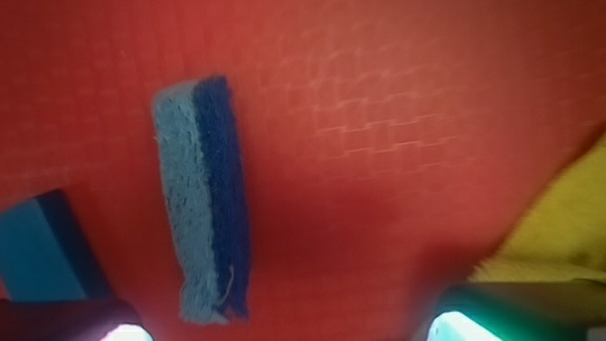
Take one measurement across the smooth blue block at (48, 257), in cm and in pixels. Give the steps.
True size ≈ 3.0 cm
Edges: (2, 280), (85, 240)
Apparent size = √((85 − 2)² + (280 − 240)²) = 92 px
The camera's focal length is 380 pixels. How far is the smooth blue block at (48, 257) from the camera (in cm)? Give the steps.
Distance from the camera = focal length × true size ÷ apparent size = 380 × 3.0 ÷ 92 = 12.4 cm
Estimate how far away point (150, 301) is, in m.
0.14
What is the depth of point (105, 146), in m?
0.13
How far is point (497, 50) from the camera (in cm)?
12.3
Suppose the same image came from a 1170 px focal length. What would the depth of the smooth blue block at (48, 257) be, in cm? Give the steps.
Distance from the camera = focal length × true size ÷ apparent size = 1170 × 3.0 ÷ 92 = 38.2 cm
